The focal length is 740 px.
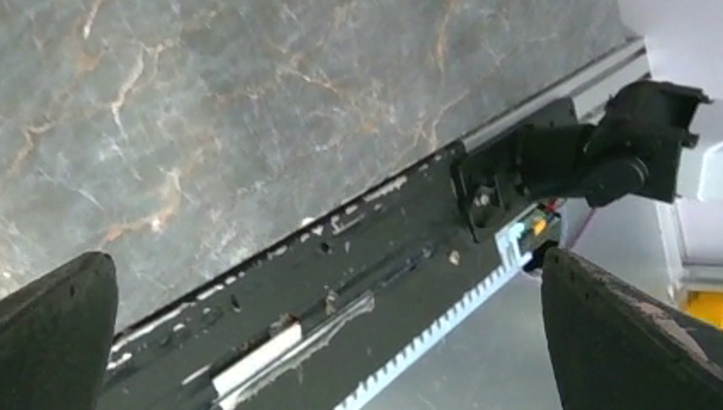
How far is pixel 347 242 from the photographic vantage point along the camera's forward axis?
497 mm

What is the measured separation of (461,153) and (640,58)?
1.214 feet

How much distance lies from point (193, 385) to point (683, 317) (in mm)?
344

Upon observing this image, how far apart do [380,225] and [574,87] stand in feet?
1.02

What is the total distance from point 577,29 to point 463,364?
36.5cm

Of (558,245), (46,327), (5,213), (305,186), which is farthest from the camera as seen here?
(558,245)

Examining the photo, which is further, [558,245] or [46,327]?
[558,245]

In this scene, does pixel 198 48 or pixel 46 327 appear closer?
pixel 46 327

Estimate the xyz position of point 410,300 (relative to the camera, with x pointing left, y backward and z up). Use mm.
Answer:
(-35, -539, -68)

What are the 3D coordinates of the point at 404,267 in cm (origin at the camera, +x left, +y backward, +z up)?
(-3.0, -53.6, -4.5)

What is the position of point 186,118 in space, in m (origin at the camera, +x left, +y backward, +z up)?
(0.098, -0.405, 0.049)

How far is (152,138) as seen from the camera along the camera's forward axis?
1.278ft

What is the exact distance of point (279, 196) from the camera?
1.494ft

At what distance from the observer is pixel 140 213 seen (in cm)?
38.6

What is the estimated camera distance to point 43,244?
348 mm

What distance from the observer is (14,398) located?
0.328ft

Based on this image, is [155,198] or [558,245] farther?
[558,245]

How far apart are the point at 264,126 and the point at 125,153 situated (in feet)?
0.31

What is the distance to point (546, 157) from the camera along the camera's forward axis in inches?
23.80

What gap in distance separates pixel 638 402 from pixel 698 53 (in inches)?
31.69

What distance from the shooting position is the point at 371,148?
1.689 ft

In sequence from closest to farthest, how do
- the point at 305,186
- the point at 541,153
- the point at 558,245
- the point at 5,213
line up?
the point at 5,213 < the point at 305,186 < the point at 541,153 < the point at 558,245

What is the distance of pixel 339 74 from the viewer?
1.614ft
